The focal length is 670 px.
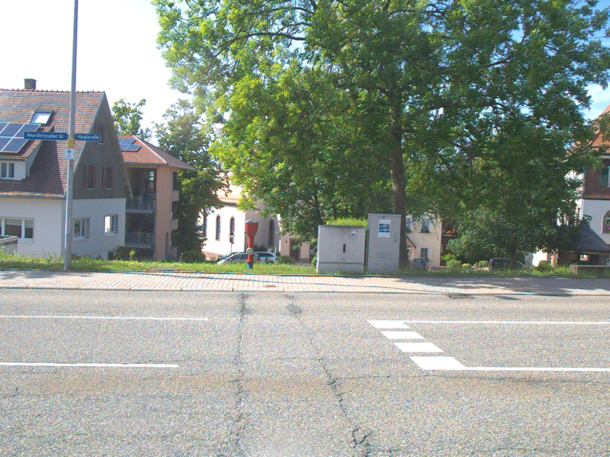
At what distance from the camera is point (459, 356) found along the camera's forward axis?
298 inches

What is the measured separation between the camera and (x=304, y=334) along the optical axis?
28.8ft

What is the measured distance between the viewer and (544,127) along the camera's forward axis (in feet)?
55.1

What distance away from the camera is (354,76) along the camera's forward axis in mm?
16435

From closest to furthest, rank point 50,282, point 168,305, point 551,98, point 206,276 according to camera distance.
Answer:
1. point 168,305
2. point 50,282
3. point 206,276
4. point 551,98

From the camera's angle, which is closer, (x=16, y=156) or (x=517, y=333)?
(x=517, y=333)

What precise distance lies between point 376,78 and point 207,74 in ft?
15.4

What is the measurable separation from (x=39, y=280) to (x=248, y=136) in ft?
20.2

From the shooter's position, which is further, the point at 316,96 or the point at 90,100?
the point at 90,100

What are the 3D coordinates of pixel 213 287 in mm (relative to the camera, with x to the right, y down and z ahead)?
(-1845, 1135, 13478)

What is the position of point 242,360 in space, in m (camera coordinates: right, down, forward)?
(-0.67, 1.35, 7.19)

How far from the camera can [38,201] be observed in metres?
38.3

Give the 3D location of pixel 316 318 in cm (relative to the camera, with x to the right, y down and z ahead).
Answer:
(17, 129, 1010)

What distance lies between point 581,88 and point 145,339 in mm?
13696

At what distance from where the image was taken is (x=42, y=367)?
6.65 m

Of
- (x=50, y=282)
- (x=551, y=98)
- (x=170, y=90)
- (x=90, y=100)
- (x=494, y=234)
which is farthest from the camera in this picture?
(x=494, y=234)

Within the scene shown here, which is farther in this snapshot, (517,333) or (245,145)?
(245,145)

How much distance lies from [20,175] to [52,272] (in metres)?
25.9

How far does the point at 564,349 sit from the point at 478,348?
1.04 meters

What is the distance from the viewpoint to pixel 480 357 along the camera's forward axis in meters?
7.59

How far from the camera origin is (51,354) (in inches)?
284

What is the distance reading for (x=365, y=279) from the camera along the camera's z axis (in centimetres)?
1519

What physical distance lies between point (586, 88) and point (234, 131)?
911cm
